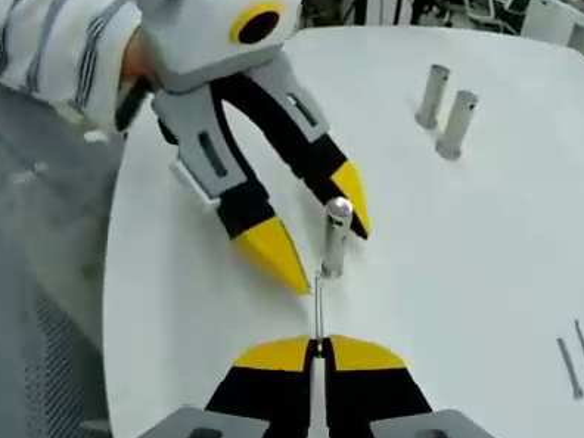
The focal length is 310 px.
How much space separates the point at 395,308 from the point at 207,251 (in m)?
0.132

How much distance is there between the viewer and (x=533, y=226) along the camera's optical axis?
0.687ft

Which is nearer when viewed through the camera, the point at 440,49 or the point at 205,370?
the point at 205,370

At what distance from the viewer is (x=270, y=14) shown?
11.6cm

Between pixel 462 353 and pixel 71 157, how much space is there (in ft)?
1.110

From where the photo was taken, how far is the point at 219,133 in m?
0.151

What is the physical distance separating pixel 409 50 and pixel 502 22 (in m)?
3.452

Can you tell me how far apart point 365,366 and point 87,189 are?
263 millimetres

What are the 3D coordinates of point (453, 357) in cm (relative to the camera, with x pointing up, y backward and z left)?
(-8.6, -15.9, -9.6)

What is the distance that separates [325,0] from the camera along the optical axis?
5.738ft

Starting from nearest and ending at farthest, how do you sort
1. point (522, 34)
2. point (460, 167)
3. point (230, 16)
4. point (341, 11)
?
point (230, 16) < point (460, 167) < point (341, 11) < point (522, 34)

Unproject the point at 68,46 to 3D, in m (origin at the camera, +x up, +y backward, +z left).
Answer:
(0.110, -0.145, 0.152)

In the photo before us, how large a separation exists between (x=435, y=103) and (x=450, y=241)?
0.145 m

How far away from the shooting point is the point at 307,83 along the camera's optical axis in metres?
0.344

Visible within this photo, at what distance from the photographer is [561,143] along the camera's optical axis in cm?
27.7

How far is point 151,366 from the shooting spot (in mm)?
164

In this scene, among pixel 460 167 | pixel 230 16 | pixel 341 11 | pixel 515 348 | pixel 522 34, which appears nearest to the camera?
pixel 230 16

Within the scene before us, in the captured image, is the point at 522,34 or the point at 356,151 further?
the point at 522,34

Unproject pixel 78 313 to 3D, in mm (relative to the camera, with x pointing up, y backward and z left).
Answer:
(-72, -186, 159)

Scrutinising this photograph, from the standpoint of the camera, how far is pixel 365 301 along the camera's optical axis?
0.611ft

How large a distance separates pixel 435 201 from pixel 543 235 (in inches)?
4.19

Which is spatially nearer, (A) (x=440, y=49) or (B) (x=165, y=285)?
(B) (x=165, y=285)

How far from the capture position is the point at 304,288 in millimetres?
162
